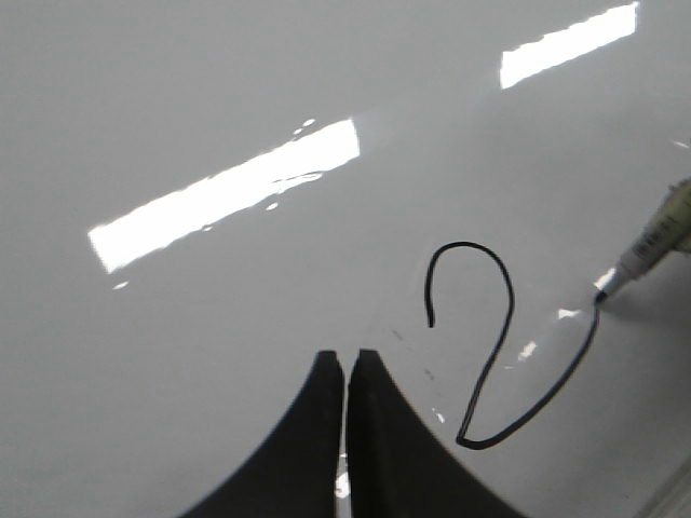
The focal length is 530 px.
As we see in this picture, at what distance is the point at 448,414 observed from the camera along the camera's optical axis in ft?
0.75

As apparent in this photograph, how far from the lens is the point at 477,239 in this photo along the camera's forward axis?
0.27 meters

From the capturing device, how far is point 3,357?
7.87 inches

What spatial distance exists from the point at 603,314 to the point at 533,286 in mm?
37

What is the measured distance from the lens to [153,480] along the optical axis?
193mm

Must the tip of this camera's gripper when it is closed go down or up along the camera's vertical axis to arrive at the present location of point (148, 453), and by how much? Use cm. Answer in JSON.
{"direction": "down", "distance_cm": 4.6}

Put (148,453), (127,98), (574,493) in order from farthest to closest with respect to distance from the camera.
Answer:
(127,98) > (574,493) > (148,453)

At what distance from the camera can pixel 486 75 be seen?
323mm

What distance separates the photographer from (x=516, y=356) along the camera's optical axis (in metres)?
0.25

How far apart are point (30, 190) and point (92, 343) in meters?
0.07

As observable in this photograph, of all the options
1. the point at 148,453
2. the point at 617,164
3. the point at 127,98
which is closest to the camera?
the point at 148,453

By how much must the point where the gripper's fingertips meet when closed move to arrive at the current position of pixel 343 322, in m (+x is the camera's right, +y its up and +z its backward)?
(-0.001, -0.004, -0.118)

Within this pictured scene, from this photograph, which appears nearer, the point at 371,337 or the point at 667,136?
the point at 371,337

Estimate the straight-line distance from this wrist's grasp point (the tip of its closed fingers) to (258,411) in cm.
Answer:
10.7

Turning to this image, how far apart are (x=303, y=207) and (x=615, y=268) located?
167mm

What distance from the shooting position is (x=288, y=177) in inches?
10.23

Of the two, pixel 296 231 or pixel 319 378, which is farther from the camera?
pixel 296 231

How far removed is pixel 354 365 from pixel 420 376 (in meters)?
0.14

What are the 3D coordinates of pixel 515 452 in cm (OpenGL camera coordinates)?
(7.2, -9.1, -22.7)

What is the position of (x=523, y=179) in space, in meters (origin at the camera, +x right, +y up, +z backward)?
(0.098, 0.032, -0.295)

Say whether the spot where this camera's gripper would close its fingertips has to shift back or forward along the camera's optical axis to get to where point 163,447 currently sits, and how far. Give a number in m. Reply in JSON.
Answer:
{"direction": "forward", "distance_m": 0.082}

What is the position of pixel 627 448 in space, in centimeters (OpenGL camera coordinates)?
(12.5, -9.4, -23.9)

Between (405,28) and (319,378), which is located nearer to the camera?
(319,378)

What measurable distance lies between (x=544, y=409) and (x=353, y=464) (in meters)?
0.17

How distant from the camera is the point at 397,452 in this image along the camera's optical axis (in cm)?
7.6

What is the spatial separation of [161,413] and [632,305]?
23.0 centimetres

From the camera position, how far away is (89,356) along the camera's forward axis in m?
0.21
